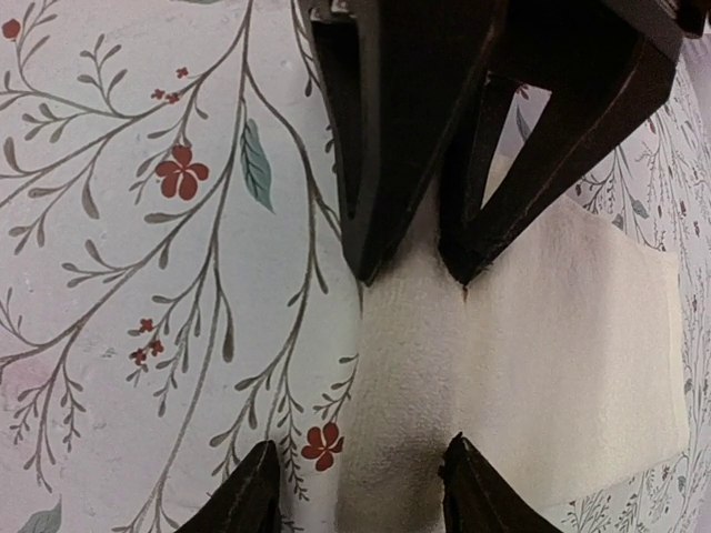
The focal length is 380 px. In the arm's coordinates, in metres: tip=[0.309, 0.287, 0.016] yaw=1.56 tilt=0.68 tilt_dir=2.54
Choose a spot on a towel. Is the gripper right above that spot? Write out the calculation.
Towel: at (549, 360)
Where the gripper would land: (352, 449)
Error right in the image ≈ 0.084 m
Error up in the image ≈ 0.017 m
Image right, in the arm's axes = (cos(yaw), sin(yaw)) = (cos(1.56), sin(1.56)) = (0.011, 1.000)
Image up, in the arm's axes = (-sin(yaw), cos(yaw)) = (-1.000, 0.011)
Move = error right * image right + error up * image up = 0.084 * (0.011, 1.000) + 0.017 * (-1.000, 0.011) = (-0.016, 0.084) m
Target = tip + move = (0.309, 0.287) + (-0.016, 0.084) = (0.293, 0.371) m
Length of the move = sqrt((-0.016)^2 + 0.084^2) = 0.086 m
Lined up (within 0.02 m)? 0.086 >= 0.02, so no
